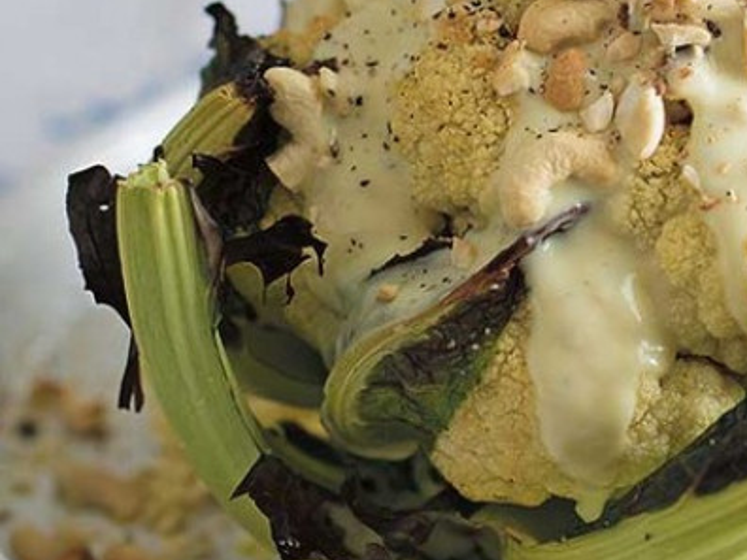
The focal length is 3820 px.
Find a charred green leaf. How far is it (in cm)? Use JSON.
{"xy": [429, 353], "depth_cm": 70.0}
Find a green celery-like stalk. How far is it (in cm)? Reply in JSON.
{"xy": [691, 532], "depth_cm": 68.9}
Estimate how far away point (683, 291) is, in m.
0.704
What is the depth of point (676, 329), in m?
0.706
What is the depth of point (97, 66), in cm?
102.2
